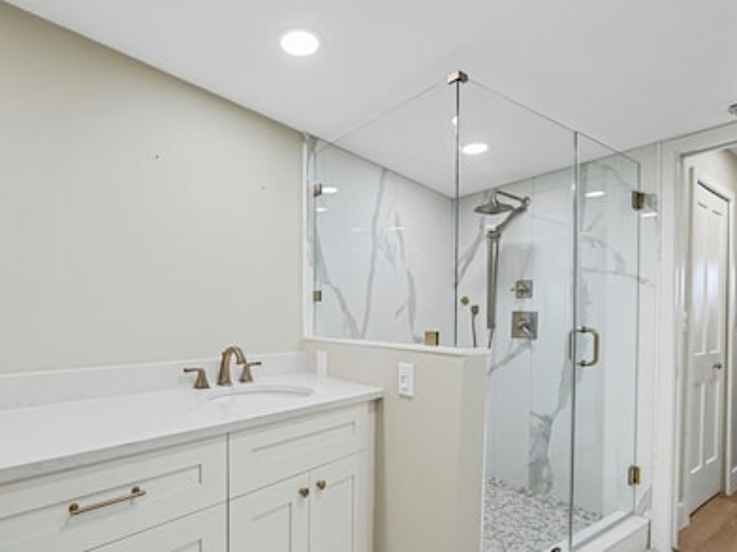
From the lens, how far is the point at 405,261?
2548 millimetres

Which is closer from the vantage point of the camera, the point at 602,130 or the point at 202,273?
the point at 202,273

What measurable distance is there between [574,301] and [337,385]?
159 cm

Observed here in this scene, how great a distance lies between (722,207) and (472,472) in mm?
2773

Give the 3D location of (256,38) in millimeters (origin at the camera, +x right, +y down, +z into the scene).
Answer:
(-416, -830, 1514)

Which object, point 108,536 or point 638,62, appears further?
point 638,62

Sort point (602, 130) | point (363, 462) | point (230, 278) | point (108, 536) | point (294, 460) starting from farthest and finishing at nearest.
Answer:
point (602, 130), point (230, 278), point (363, 462), point (294, 460), point (108, 536)

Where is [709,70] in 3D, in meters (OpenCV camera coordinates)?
(1.29, -0.77, 1.86)

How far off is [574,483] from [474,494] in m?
1.39

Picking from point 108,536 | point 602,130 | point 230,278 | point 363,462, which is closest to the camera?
point 108,536

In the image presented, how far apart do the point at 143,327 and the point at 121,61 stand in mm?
1043

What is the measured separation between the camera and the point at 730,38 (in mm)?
1667

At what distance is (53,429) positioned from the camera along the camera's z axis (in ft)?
3.23

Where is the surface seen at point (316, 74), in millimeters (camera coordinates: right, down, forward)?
(-230, -797, 1732)

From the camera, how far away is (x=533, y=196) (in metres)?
2.81

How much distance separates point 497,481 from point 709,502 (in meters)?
1.35

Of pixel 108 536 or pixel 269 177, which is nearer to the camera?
pixel 108 536

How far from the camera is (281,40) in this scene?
1.53 meters

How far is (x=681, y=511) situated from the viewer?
2424 millimetres

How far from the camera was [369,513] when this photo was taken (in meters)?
1.57

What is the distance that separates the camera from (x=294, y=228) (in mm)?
2168

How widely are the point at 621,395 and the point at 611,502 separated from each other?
0.63 metres

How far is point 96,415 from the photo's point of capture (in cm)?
113
